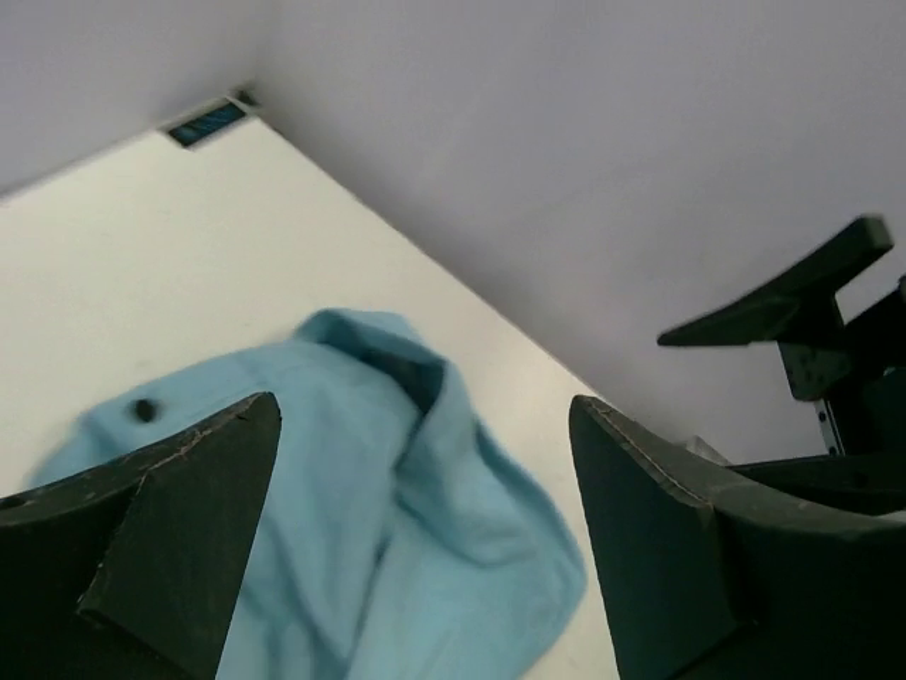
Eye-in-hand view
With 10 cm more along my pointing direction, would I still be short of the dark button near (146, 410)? Yes
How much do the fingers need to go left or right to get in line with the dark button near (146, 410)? Left: 22.5 cm
